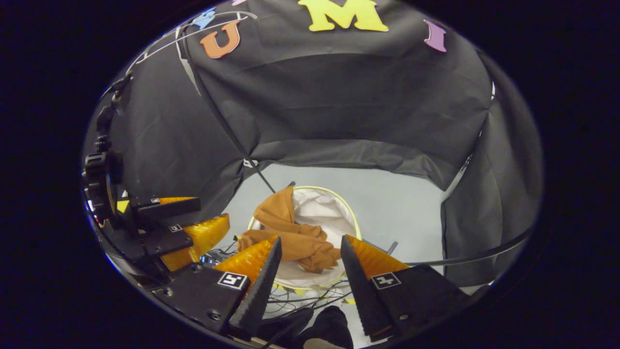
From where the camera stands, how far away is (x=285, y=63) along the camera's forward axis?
52.2cm

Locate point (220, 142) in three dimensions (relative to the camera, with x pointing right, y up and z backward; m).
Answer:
(-0.629, 0.277, -0.921)

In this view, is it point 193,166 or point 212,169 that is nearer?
point 193,166

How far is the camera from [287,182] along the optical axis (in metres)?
1.068

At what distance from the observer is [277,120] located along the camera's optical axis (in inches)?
33.53

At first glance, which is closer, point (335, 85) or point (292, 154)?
point (335, 85)

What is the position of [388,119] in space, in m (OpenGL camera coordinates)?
(0.430, 0.364, -0.731)

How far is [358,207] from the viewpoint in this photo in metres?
0.910

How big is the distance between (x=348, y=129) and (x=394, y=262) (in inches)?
34.12

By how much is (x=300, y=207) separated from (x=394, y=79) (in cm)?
77.8

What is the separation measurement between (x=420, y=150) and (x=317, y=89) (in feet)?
2.671

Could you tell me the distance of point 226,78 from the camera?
1.952 ft

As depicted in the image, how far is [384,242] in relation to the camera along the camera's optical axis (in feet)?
2.429

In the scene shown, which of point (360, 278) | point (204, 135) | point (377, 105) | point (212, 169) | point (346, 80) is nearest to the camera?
point (360, 278)

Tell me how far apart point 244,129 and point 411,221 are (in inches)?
49.02

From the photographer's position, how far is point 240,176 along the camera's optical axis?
112.4 cm

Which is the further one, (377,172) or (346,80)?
(377,172)

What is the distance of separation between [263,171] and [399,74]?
1.141 metres

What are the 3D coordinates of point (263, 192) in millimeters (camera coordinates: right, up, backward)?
(-332, -115, -1040)

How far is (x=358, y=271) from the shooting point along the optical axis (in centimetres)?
8.6

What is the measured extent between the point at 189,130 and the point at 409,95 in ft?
4.196

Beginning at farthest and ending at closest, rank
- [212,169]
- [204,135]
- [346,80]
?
[212,169] → [204,135] → [346,80]

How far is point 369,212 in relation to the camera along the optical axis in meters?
0.877
